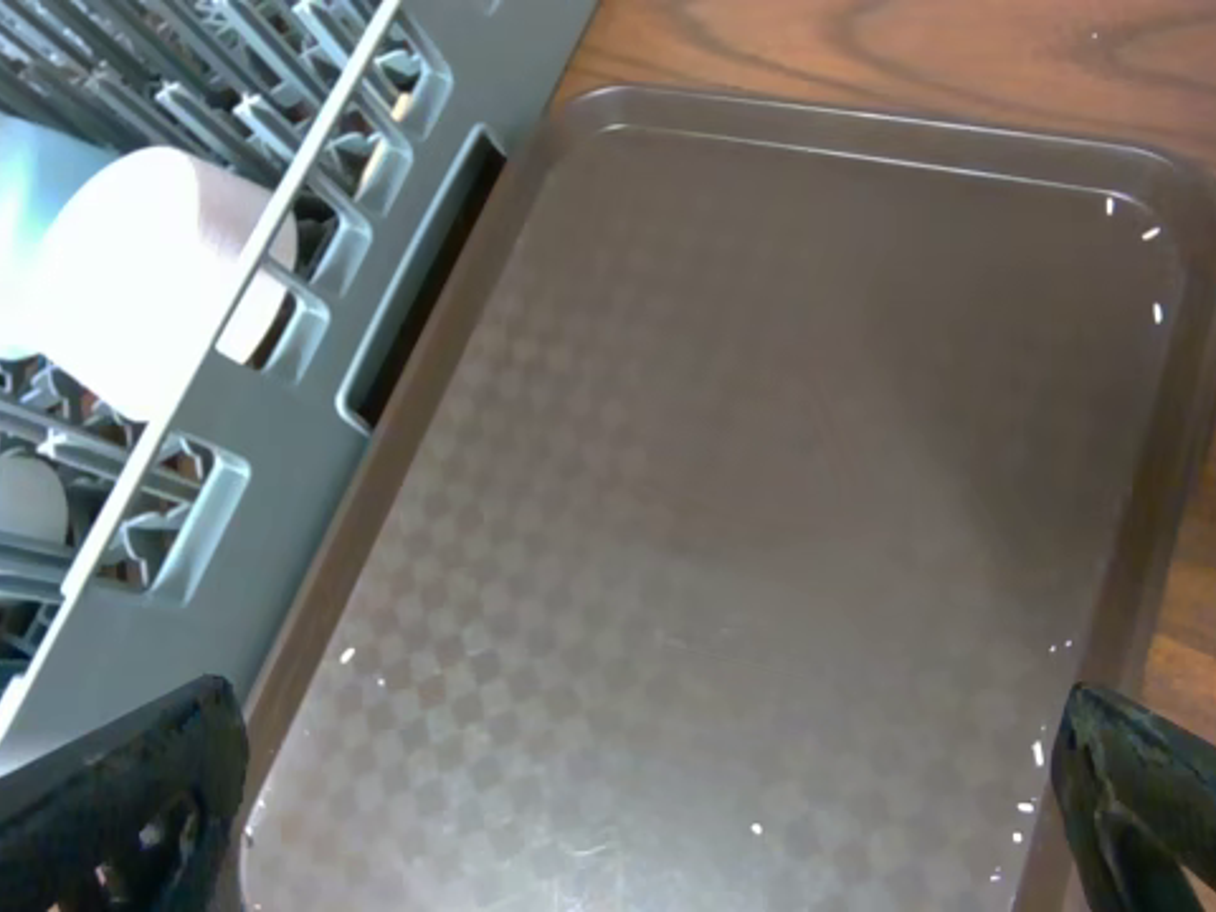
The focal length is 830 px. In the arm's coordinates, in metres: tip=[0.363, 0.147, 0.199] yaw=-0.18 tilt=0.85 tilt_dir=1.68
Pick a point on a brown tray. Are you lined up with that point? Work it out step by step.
Brown tray: pixel (766, 497)
Spot straight below the gripper: (828, 767)
Error right in the picture ≈ -0.015 m
Error up in the picture ≈ 0.096 m
Picture right, in the arm's axes = (cos(yaw), sin(yaw)) = (cos(-0.18), sin(-0.18)) = (0.984, -0.179)
Picture up, in the arm's axes = (-sin(yaw), cos(yaw)) = (0.179, 0.984)
Move = error right * picture right + error up * picture up = -0.015 * (0.984, -0.179) + 0.096 * (0.179, 0.984) = (0.002, 0.097) m
Target = tip + move = (0.363, 0.147) + (0.002, 0.097) = (0.365, 0.244) m
Distance to move = sqrt(0.002^2 + 0.097^2) = 0.097 m
Lined up (within 0.02 m)? 0.097 >= 0.02, so no
